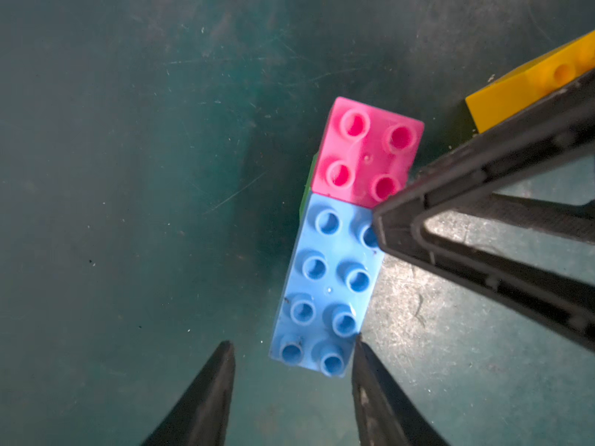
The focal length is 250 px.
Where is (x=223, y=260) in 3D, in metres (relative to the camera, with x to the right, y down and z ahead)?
(-0.044, 0.021, 0.149)

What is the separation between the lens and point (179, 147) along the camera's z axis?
0.455 ft

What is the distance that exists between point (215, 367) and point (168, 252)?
0.298 ft

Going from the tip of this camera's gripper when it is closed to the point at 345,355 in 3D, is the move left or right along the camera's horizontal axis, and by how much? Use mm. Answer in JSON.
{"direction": "right", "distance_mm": 21}

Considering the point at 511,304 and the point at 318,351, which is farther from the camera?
the point at 318,351

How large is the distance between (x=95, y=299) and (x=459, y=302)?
225 mm

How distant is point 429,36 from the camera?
128mm

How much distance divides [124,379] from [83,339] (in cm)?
3.6

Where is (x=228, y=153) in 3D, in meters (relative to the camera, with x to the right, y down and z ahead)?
(-0.039, -0.037, 0.138)

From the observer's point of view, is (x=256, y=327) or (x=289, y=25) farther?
(x=256, y=327)

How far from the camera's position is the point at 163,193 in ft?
0.470

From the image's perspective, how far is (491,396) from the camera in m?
0.165

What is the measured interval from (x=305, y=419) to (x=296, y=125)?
0.175 m

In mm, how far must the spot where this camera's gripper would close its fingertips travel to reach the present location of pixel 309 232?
46

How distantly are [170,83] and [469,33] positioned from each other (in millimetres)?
159

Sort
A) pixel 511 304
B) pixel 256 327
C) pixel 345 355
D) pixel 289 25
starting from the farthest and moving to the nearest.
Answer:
pixel 256 327, pixel 289 25, pixel 345 355, pixel 511 304

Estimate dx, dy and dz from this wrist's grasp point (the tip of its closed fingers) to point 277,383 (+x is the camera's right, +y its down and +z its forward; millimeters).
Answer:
(-12, 49, 67)

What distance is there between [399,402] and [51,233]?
0.647 ft

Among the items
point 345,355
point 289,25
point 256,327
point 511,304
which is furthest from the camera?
point 256,327

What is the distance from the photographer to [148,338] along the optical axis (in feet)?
0.521

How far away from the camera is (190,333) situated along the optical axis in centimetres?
15.8

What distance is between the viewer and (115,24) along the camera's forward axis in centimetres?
12.8

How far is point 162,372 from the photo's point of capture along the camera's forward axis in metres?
0.163

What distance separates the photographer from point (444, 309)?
0.155 m

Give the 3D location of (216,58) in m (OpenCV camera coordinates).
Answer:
(-0.043, -0.082, 0.131)

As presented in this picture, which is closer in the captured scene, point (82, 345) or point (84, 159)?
point (84, 159)

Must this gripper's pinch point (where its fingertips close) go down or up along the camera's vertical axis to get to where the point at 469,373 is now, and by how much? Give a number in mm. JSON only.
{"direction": "down", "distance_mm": 41}
